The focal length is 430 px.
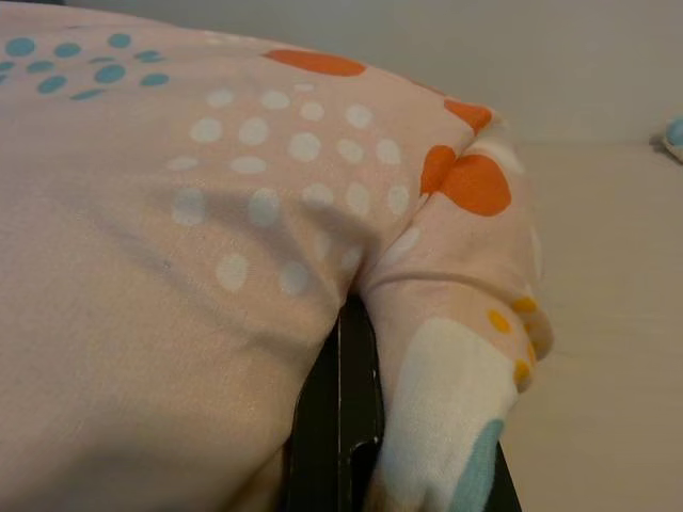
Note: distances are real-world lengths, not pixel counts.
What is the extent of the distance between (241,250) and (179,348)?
0.060ft

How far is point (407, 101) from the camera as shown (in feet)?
0.388

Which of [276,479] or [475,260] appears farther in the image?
[475,260]

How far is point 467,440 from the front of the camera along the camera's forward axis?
2.35 inches

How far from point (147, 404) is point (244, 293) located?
0.020m

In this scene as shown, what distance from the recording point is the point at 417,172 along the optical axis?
0.102 meters

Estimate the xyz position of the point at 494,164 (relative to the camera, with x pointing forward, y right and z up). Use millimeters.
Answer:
(117, 41, 23)

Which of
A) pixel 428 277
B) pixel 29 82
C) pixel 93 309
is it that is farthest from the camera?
pixel 29 82

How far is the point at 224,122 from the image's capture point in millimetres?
88

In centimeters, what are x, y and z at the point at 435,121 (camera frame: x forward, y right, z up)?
(11.8, 2.6, 3.5)

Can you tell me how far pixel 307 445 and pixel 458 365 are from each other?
0.026 m

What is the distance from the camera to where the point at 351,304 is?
8.3 cm

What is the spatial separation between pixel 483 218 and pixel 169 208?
69 mm

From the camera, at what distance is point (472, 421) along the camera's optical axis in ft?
0.202

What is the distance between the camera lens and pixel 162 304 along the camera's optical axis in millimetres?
64

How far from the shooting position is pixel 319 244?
0.079 metres

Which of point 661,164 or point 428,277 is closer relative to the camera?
point 428,277

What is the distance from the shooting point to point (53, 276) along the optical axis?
6.2 centimetres

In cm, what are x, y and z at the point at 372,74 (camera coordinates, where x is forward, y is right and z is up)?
(12.2, 0.9, 5.0)

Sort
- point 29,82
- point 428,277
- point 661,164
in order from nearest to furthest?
point 428,277
point 29,82
point 661,164

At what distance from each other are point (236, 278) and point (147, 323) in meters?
0.014

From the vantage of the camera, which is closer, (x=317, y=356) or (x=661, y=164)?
(x=317, y=356)

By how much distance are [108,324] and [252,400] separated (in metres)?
0.023
